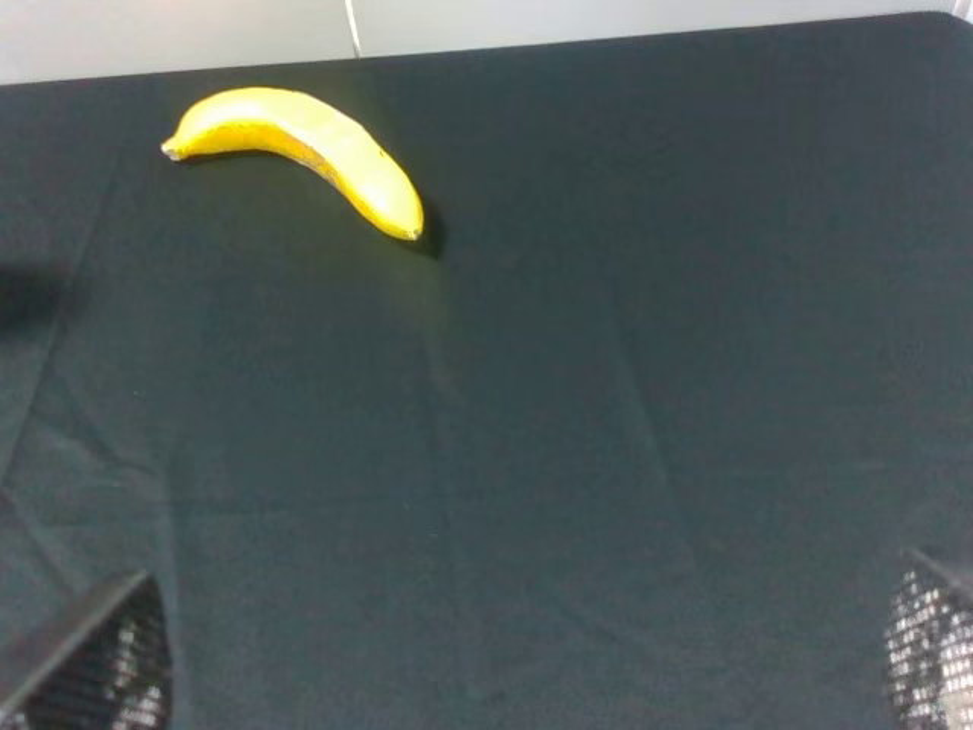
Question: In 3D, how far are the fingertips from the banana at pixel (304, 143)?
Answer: About 445 mm

